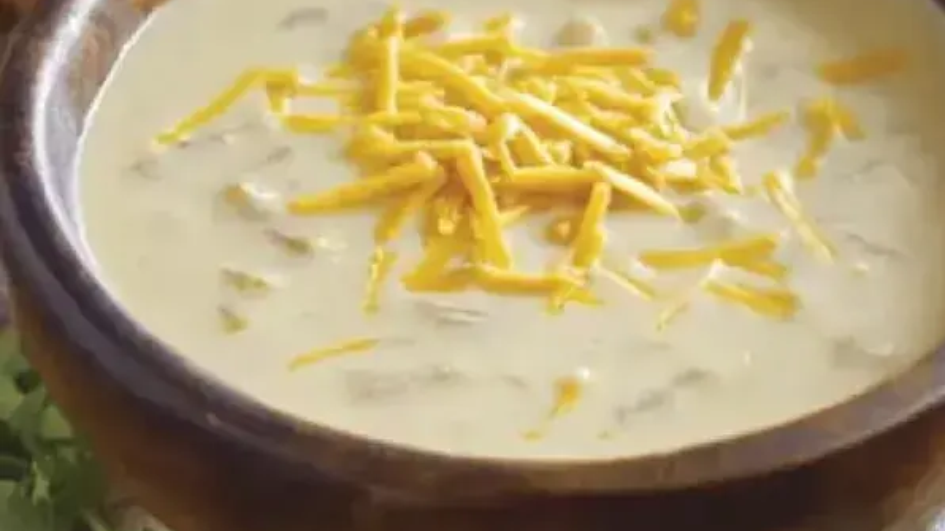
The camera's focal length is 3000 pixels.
Along the viewing direction, how far away is the yellow cheese pile seen at 544,143 (inches)? Use a full sentence.
The depth of the yellow cheese pile seen at 544,143 is 16.8 inches.
Estimate the camera's range to the creamy soup seen at 549,167. Measure in inches. Use a full sentence.
In this image, the depth of the creamy soup seen at 549,167 is roughly 16.6 inches.
